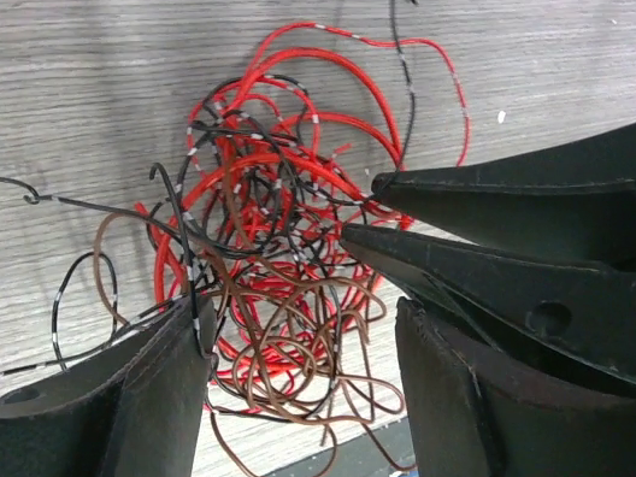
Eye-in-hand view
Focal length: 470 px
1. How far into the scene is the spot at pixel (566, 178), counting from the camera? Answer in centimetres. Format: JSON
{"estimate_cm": 11.6}
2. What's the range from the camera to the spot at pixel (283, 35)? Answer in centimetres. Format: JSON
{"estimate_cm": 17.5}
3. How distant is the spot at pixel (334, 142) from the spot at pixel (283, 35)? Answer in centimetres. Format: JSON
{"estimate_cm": 4.8}
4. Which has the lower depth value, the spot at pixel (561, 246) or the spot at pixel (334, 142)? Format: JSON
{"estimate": "spot at pixel (561, 246)"}
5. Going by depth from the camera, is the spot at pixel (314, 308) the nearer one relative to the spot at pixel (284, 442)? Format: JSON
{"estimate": true}
